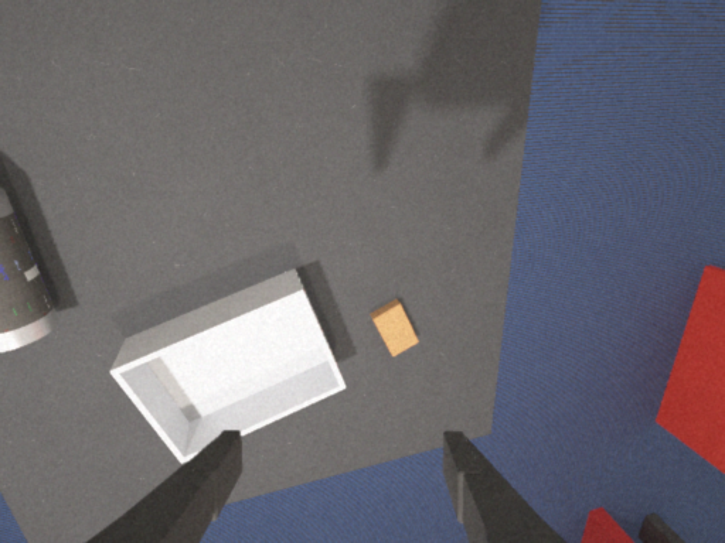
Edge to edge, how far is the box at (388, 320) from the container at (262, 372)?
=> about 2.3 in
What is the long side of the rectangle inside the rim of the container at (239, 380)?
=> about 6.8 in
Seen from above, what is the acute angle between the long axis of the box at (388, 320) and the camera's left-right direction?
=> about 65°
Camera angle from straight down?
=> about 27°
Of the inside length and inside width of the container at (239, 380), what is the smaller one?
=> about 4.6 in
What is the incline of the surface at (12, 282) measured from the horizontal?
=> about 51°
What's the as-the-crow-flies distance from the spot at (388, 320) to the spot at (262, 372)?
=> about 6.1 in
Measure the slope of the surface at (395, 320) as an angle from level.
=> about 0°
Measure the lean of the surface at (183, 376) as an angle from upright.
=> about 90°
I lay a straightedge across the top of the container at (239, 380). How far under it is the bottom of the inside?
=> about 2.0 in
